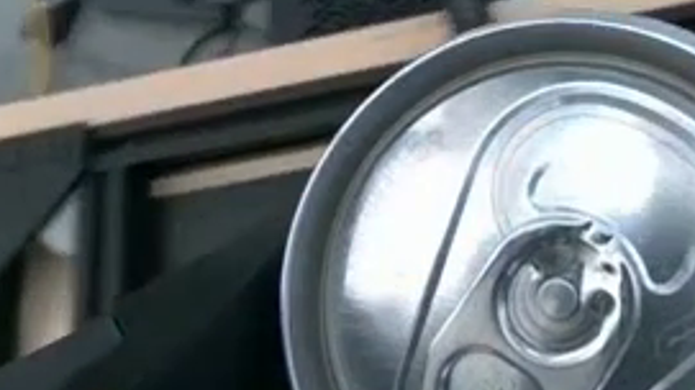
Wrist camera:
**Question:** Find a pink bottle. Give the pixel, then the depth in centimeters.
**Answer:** I can't find the pink bottle in this picture.

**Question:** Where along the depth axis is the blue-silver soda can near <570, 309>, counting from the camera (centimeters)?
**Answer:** 8 cm.

